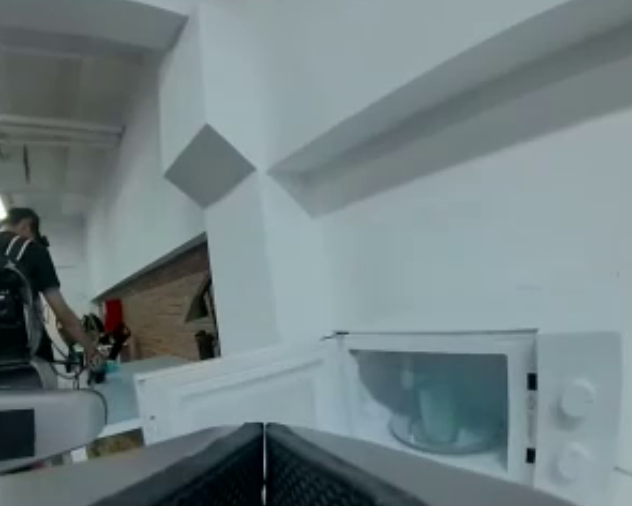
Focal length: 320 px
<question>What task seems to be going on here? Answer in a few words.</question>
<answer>Putting in or taking out a microwaved cup</answer>
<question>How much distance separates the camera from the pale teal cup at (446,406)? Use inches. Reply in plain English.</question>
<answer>The depth is 19.6 inches.</answer>
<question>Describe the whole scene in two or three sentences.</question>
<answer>A gripper with dark, textured fingers faces a white appliance with two round knobs, set against a white wall. To the left, a person in a dark top stands in the background beside a counter, near a brick-patterned surface. The surroundings are mostly white and look like an indoor workspace.</answer>
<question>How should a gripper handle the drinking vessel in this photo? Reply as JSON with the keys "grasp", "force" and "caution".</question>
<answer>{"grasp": "close the jaws around the sides of the cup", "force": "gentle but firm enough to prevent slipping", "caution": "keep it upright in case it holds liquid, and avoid hitting the walls of the compartment"}</answer>
